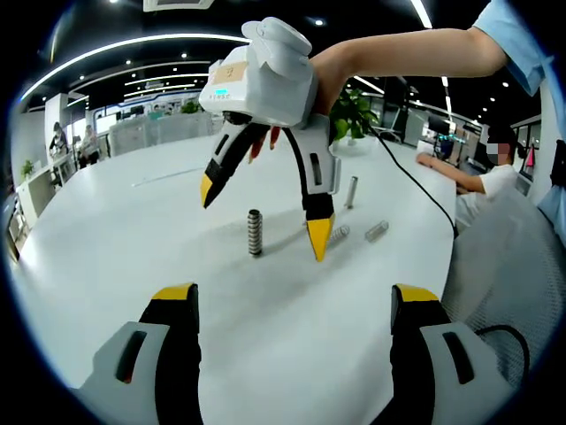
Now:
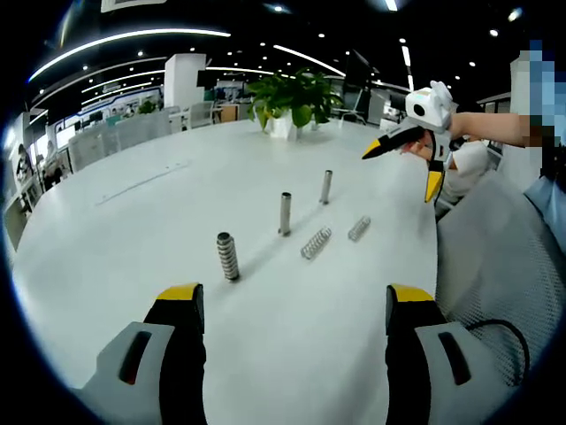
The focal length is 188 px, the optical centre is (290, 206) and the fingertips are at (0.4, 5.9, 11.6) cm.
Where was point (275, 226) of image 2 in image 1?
[301, 219]
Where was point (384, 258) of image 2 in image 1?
[396, 259]
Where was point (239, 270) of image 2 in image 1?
[262, 248]
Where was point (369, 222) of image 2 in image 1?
[387, 227]
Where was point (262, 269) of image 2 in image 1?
[282, 251]
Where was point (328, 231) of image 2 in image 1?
[347, 229]
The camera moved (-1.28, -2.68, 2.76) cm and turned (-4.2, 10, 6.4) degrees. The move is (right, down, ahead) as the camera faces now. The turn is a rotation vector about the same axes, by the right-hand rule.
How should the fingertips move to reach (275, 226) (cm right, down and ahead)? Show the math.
Same point in image 1: (301, 219)
Lens distortion: small
Without the rotation = (301, 219) rotated by (4.2, -10, -6.4) degrees = (269, 206)
Parallax in y = 206 - 226 = -20 px
Pixels from centre = 206 - 206 = 0 px
Depth = (focal length * move down - pixels from centre * move ahead) / parallax = (188 * (-2.68) - 0 * 2.76) / (-20) = (-503.84 - 0) / (-20) = -503.84 / (-20) = 25.2 cm
Right of the camera = (x - centre x) * depth / focal length = (275 - 290) * 25.2 / 188 = -2.0 cm
Down from the camera = (y - centre y) * depth / focal length = (226 - 206) * 25.2 / 188 = 2.7 cm
From the fingertips = (right, down, depth) - fingertips = (-2.0, 2.7, 25.2) - (0.4, 5.9, 11.6) = (-2.4, -3.2, 13.6) cm
Is that point where the fingertips would close? no
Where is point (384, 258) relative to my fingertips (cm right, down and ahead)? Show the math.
Same point in image 1: (396, 259)
Lens distortion: significant, but it mostly cancels in the depth
Without the rotation = (396, 259) rotated by (4.2, -10, -6.4) degrees = (359, 232)
Parallax in y = 232 - 258 = -26 px
Pixels from centre = 232 - 206 = 26 px
Depth = (focal length * move down - pixels from centre * move ahead) / parallax = (188 * (-2.68) - 26 * 2.76) / (-26) = (-503.84 - 71.76) / (-26) = -575.6 / (-26) = 22.1 cm
Right of the camera ≈ 12.4 cm
Down from the camera ≈ 6.9 cm
From the fingertips = (right, down, depth) - fingertips = (12.4, 6.9, 22.1) - (0.4, 5.9, 11.6) = (12.0, 1.0, 10.5) cm
Is that point where the fingertips would close? no
